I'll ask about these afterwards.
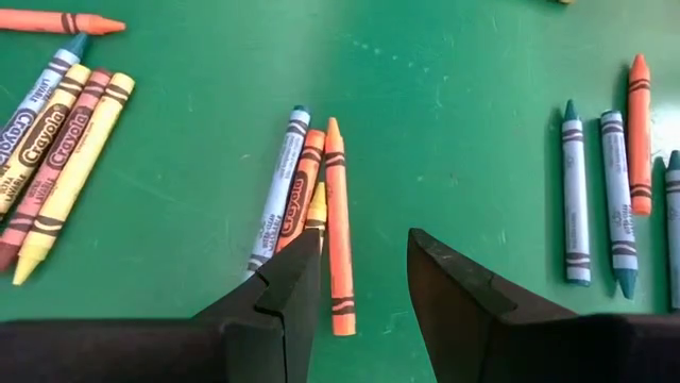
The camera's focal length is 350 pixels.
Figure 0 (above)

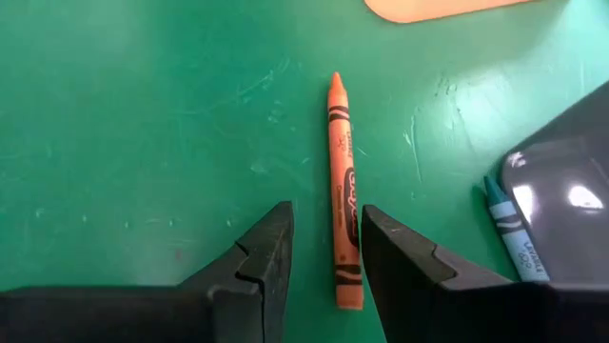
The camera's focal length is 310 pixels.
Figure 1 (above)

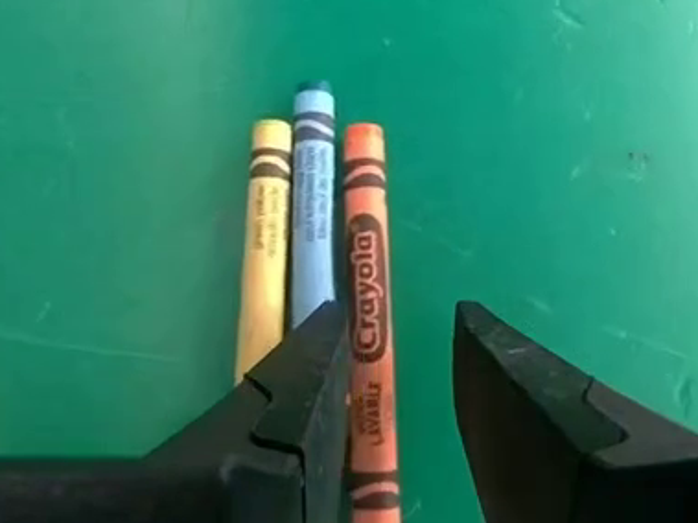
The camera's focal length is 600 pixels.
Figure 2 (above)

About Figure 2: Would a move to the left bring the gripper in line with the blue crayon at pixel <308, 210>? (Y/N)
Y.
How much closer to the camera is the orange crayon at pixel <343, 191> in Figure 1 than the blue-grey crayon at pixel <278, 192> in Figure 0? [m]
0.040 m.
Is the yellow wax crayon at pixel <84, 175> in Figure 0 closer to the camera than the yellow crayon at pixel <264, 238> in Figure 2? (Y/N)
N.
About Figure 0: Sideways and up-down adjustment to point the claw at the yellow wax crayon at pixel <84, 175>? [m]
Left 0.114 m, then up 0.011 m.
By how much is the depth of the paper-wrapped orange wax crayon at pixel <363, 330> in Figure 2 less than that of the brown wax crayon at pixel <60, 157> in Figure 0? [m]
0.026 m.
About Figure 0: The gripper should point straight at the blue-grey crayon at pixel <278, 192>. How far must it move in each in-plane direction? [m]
Left 0.035 m, then up 0.004 m.
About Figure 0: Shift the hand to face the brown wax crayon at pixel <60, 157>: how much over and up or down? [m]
Left 0.123 m, then up 0.018 m.
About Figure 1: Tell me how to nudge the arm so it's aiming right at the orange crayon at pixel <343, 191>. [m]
Right 0.003 m, then up 0.012 m.
